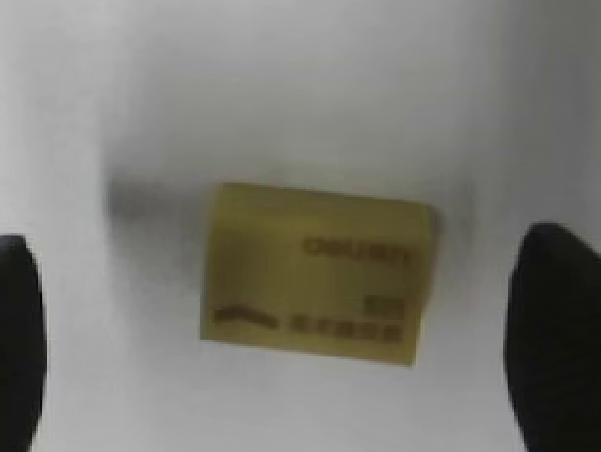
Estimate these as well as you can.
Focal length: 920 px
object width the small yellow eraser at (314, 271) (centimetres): 3
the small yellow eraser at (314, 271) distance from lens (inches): 5
